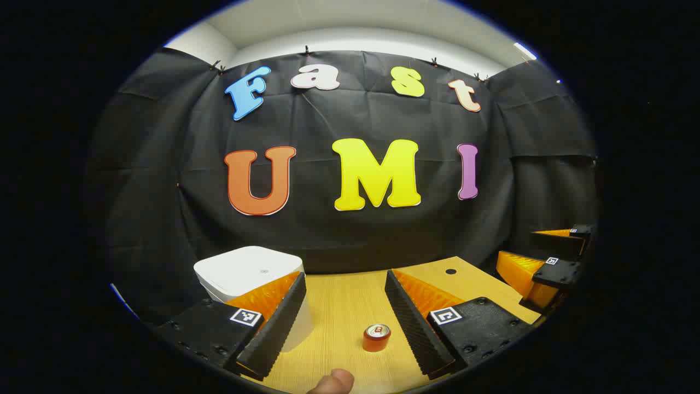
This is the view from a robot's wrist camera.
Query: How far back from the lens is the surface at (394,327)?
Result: ~358 mm.
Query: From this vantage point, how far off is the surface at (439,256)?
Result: ~671 mm.
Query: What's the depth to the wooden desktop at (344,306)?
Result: ~477 mm.
